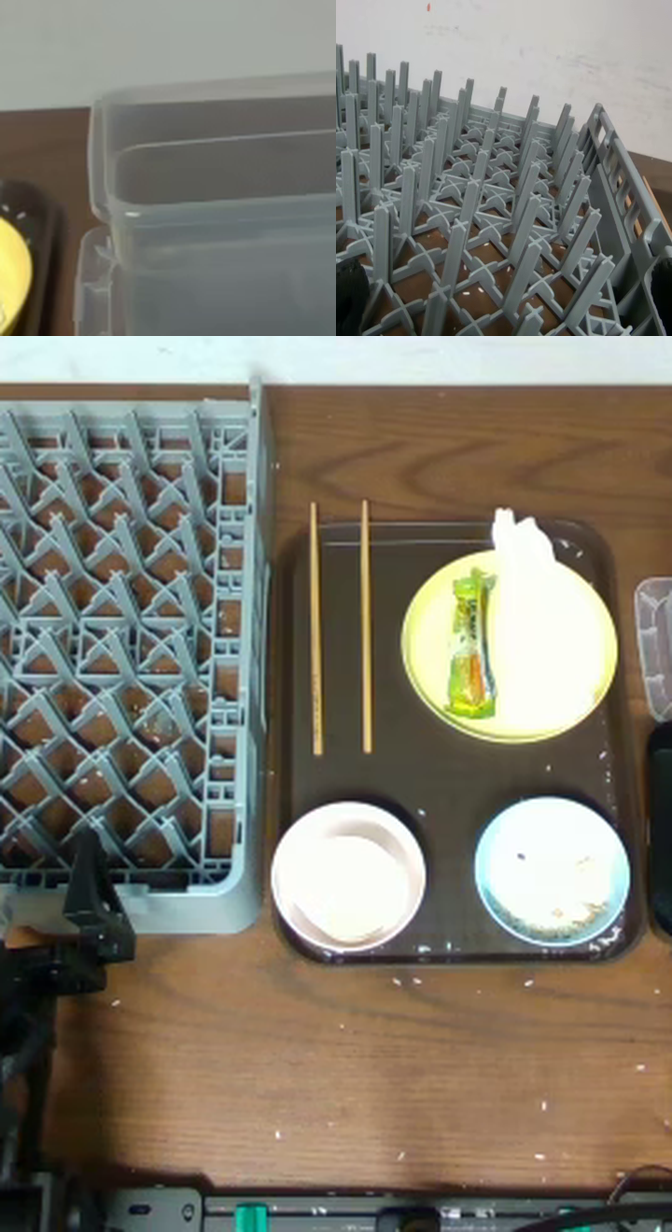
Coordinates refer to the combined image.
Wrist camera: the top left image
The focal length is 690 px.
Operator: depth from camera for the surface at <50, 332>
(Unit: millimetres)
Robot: 349mm
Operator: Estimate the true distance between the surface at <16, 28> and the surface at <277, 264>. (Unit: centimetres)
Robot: 36.5cm
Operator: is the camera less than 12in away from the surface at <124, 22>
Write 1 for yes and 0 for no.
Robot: 0
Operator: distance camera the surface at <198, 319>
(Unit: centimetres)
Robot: 30.5cm
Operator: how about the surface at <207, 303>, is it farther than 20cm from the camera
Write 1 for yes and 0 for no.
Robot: 1
